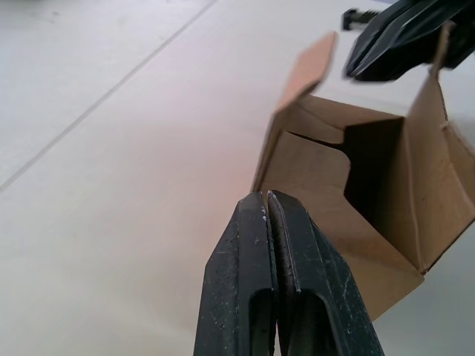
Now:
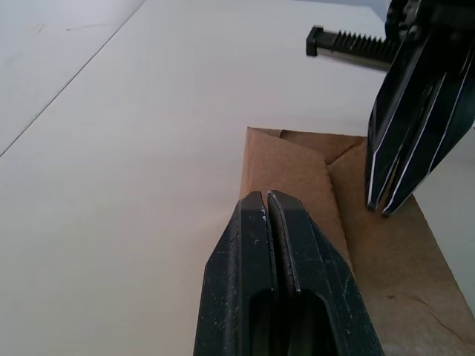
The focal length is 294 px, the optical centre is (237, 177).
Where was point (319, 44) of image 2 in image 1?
moved
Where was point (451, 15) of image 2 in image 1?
out of view
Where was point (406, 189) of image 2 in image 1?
moved
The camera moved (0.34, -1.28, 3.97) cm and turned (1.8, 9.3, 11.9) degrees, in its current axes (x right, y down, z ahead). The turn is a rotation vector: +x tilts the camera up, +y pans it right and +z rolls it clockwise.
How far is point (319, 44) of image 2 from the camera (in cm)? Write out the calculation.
In image 1: it moved, so can't triangulate
Depth by eye ≈ 13.4 cm
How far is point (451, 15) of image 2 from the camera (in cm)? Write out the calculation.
In image 1: out of view, so can't triangulate
Depth by eye ≈ 10.3 cm
